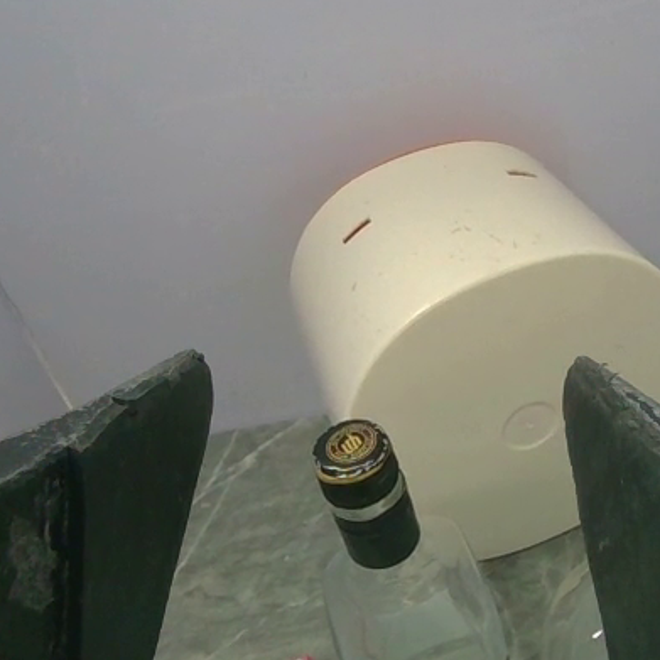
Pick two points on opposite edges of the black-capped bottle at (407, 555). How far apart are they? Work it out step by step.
Physical size ≈ 5.9 cm
Endpoints: (324, 573), (466, 544)
Apparent size = √((466 − 324)² + (573 − 544)²) = 145 px
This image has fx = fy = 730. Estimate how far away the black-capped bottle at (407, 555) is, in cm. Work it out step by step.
Distance from the camera = focal length × physical size / apparent size = 730 × 5.9 / 145 = 29.7 cm
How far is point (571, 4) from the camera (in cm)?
50.6
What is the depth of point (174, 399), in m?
0.126
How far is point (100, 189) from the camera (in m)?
0.577
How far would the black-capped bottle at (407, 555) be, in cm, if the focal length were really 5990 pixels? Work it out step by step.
Distance from the camera = focal length × physical size / apparent size = 5990 × 5.9 / 145 = 243.7 cm
